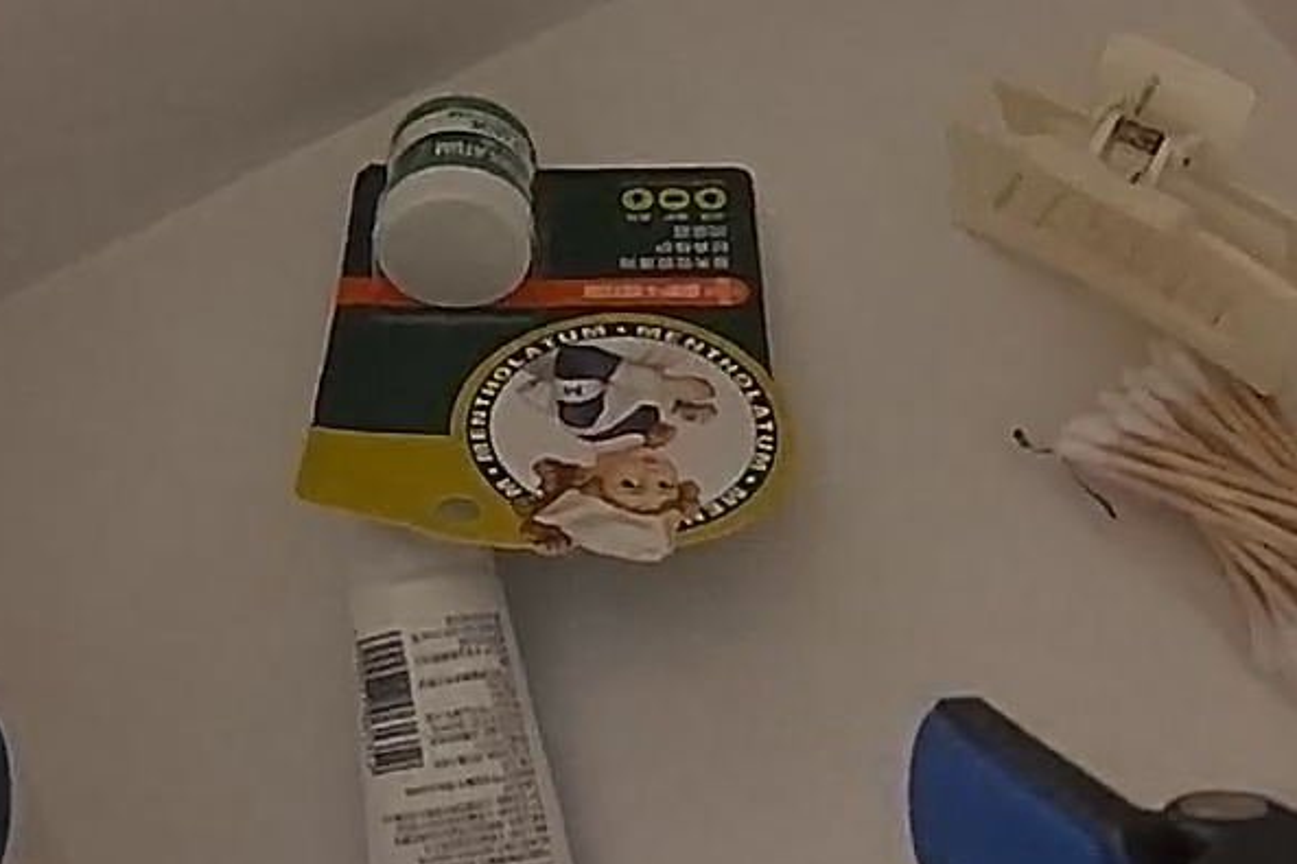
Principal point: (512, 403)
- position of the green blister card wrt camera, x right, y down, z forward, units millimeters?
= [22, 12, 321]
- x, y, z in millimeters of the white lid relative to the camera (x right, y down, z forward)?
= [-1, -20, 326]
